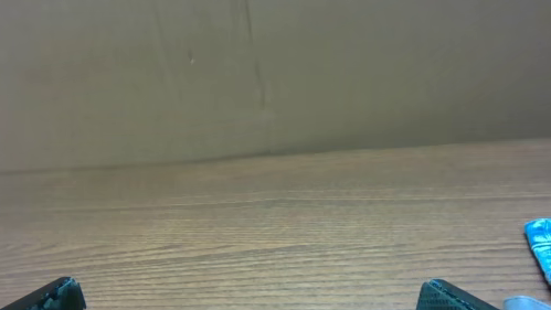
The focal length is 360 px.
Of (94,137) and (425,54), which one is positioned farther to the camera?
(94,137)

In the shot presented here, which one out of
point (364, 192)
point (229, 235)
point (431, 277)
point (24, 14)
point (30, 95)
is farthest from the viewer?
point (30, 95)

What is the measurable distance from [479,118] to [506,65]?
0.086 metres

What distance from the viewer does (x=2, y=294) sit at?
0.387m

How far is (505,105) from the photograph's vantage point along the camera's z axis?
0.583 m

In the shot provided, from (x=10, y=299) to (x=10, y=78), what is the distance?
42.6 cm

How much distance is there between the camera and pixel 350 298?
0.327m

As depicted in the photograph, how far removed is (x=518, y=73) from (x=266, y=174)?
0.404m

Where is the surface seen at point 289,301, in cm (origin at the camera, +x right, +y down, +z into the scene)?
(1.3, 13.7, 33.2)

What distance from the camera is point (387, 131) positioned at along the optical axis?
616 millimetres

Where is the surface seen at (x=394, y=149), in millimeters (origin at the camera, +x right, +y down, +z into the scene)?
(194, -8, 603)

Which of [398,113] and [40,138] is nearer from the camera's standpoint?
[398,113]

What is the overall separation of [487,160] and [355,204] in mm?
214

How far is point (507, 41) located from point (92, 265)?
0.636 m

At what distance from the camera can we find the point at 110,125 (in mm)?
647

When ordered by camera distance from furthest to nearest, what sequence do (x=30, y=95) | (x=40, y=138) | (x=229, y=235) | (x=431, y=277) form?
(x=40, y=138) → (x=30, y=95) → (x=229, y=235) → (x=431, y=277)

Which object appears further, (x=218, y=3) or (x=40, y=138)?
(x=40, y=138)

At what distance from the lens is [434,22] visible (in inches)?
20.51

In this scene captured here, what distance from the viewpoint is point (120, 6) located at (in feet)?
1.706

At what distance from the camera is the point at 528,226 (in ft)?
1.200

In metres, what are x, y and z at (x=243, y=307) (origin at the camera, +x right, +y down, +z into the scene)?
(-0.030, 0.143, 0.331)

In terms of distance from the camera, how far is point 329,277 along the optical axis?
1.166 ft

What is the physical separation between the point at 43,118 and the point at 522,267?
2.498 ft
